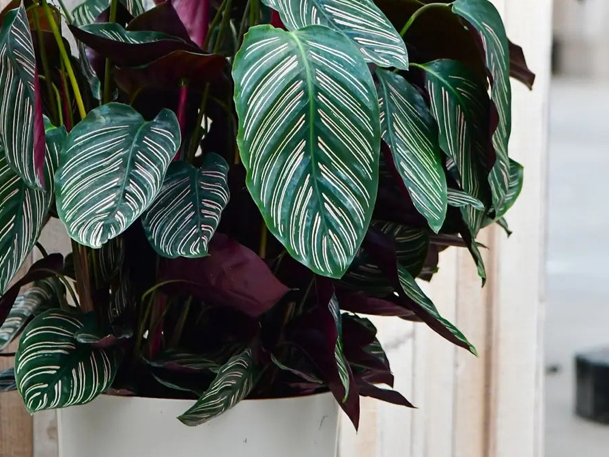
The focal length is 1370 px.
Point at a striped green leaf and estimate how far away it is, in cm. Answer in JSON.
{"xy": [308, 141], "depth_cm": 98.7}
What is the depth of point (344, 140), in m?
0.990
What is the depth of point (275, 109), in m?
0.981
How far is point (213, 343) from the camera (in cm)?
117.8
